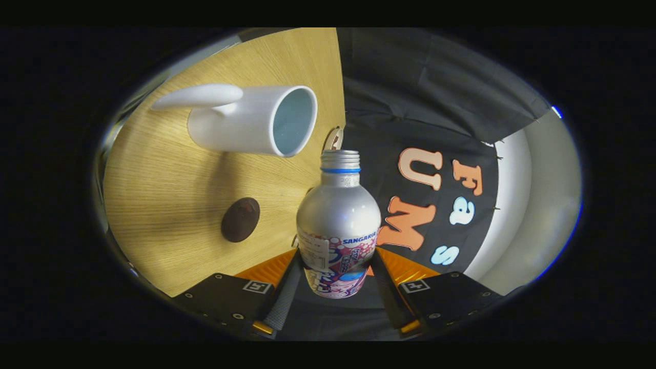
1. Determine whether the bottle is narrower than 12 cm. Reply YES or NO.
YES.
